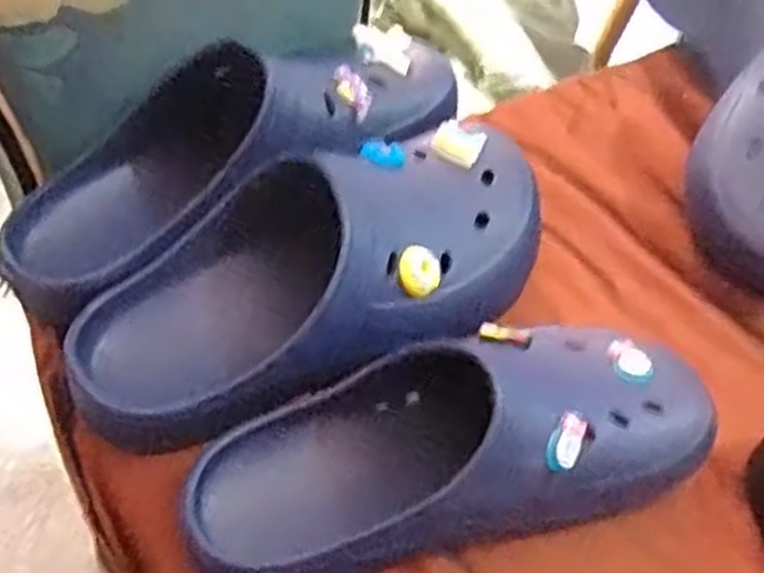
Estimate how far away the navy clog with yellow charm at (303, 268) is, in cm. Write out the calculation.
Opposite edges: (67, 373), (535, 180)
True size: about 27.0 cm
Apparent size = sqrt((535 - 67)^2 + (373 - 180)^2) = 506 px
Focal length: about 870 px
Distance = focal length * true size / apparent size = 870 * 27.0 / 506 = 46.4 cm
